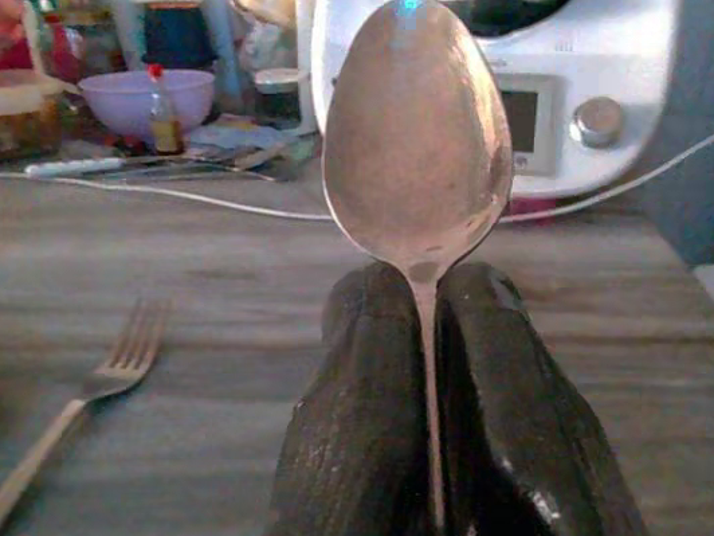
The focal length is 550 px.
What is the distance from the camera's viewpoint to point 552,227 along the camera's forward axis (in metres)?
0.37

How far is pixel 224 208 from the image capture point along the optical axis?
1.413ft

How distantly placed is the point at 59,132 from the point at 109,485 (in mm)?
471

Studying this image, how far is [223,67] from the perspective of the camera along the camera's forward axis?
0.66m

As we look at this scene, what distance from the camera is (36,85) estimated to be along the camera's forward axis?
0.55 metres

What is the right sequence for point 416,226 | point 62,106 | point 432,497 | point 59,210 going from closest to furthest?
point 432,497 < point 416,226 < point 59,210 < point 62,106

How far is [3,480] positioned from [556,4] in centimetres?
44.2

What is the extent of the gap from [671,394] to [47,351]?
0.29m

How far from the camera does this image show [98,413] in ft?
0.76

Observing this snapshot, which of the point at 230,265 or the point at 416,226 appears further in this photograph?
the point at 230,265

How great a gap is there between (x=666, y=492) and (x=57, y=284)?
330 mm

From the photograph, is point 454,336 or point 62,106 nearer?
point 454,336

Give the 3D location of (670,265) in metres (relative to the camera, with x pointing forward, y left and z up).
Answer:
(0.322, -0.192, 0.002)

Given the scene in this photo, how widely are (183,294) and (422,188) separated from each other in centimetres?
22.8

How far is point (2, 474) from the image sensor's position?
207mm

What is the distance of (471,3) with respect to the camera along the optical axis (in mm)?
410

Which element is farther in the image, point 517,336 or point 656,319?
point 656,319

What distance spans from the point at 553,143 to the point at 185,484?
332mm

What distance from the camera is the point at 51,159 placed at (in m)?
0.55

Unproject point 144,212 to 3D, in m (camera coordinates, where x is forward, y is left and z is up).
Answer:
(0.431, 0.165, 0.043)

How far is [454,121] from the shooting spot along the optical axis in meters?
0.12

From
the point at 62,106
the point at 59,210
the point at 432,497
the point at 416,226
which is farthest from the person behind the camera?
the point at 62,106

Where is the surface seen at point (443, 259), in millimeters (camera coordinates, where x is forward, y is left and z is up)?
(117, -19, 2)
